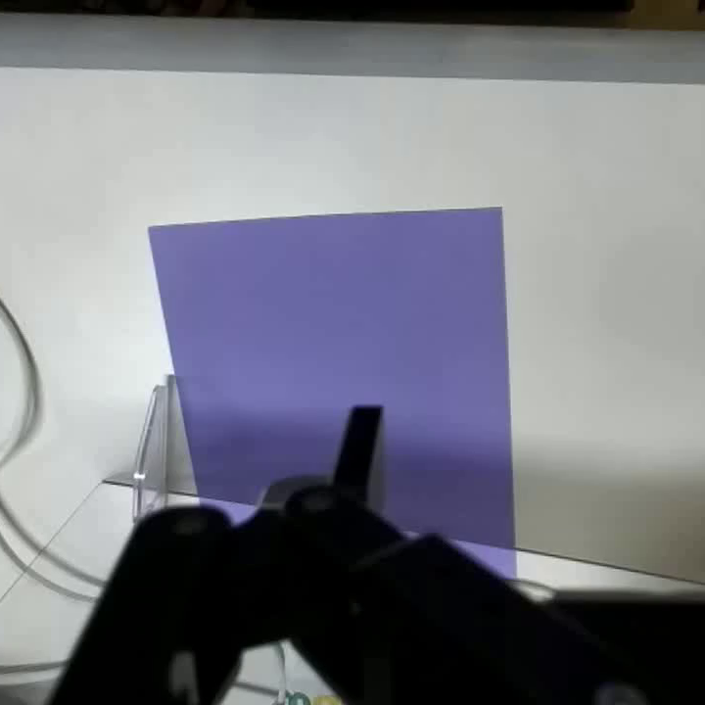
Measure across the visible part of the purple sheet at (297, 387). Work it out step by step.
Physical span: about 25.9 cm
Opposite edges: (180, 393), (508, 379)
Apparent span = sqrt((508 - 180)^2 + (393 - 379)^2) = 328 px
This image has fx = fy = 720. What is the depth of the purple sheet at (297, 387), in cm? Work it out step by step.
Distance from the camera = focal length * physical span / apparent span = 720 * 25.9 / 328 = 56.9 cm
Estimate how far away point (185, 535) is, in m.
0.104
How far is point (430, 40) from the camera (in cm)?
48.6
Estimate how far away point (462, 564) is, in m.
0.094
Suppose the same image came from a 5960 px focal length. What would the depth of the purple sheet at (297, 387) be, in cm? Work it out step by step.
Distance from the camera = focal length * physical span / apparent span = 5960 * 25.9 / 328 = 470.6 cm
